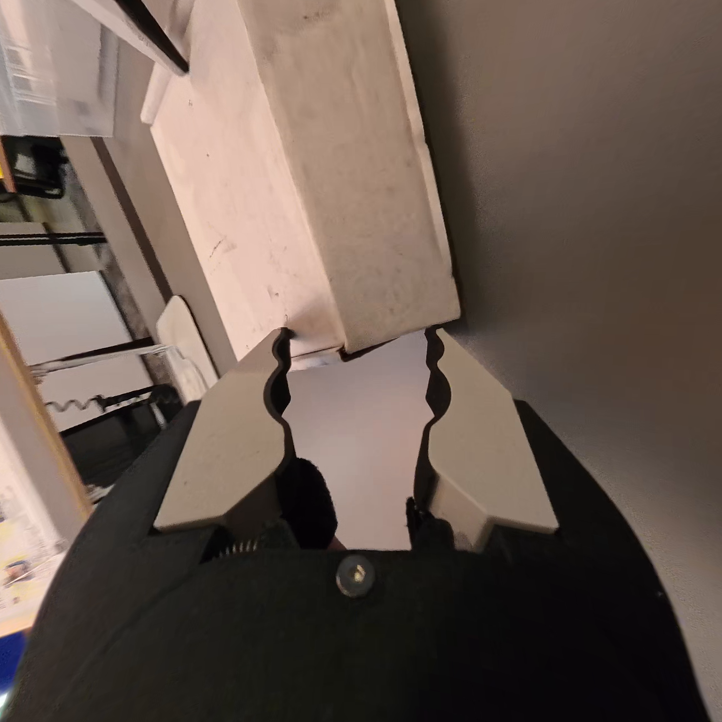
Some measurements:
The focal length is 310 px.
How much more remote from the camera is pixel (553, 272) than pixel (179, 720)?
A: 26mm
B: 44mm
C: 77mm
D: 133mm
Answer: C
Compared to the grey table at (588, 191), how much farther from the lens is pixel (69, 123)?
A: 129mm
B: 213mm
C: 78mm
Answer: B
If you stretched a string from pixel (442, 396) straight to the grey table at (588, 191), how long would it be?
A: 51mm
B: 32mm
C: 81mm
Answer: C
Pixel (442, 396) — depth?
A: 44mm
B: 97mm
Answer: B
